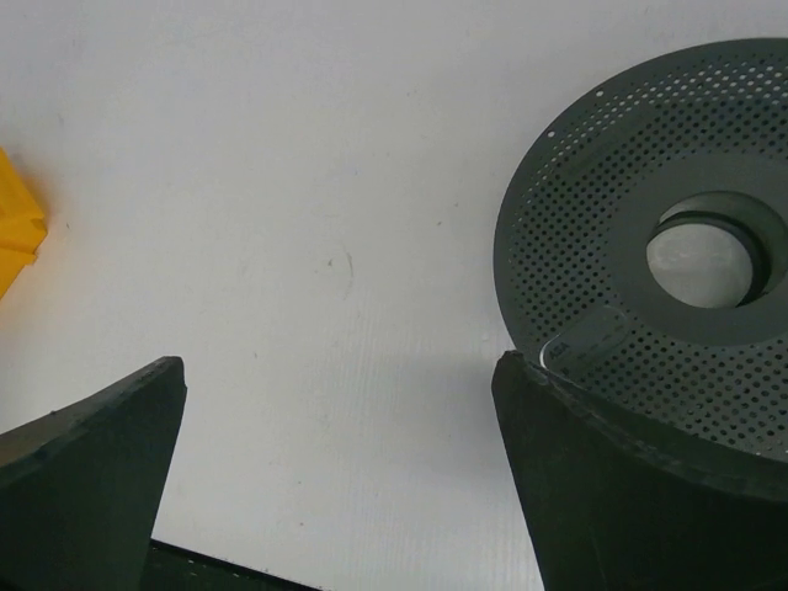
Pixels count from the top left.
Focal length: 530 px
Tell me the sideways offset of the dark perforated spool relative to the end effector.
17.9 cm to the right.
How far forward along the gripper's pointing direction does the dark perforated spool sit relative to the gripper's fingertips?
About 13.7 cm.
